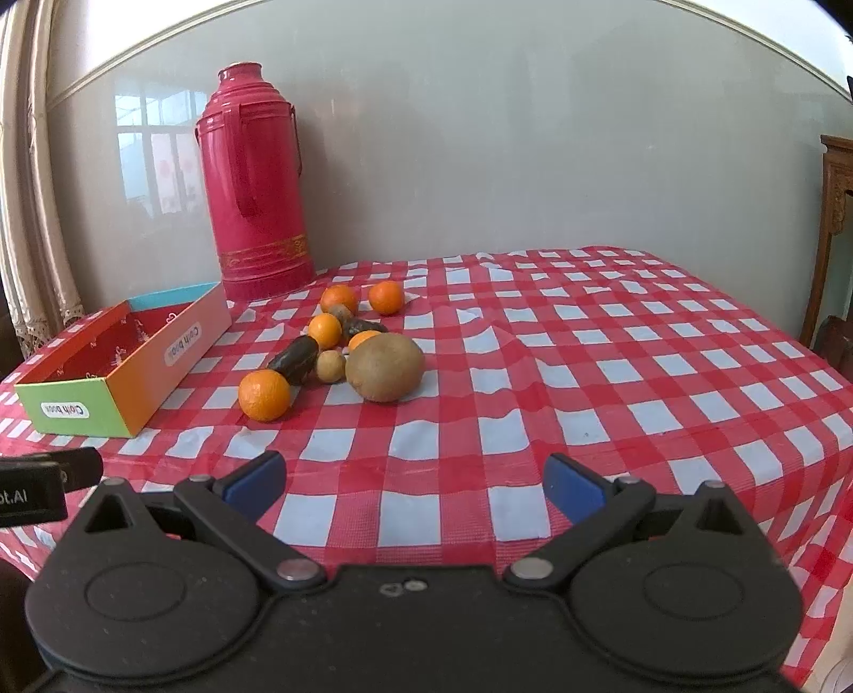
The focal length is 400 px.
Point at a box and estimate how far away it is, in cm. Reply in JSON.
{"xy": [128, 338], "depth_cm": 43.8}
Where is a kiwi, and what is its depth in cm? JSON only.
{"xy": [386, 367], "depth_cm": 26.7}
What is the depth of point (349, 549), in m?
0.17
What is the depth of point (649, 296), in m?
0.42
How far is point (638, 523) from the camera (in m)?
0.07
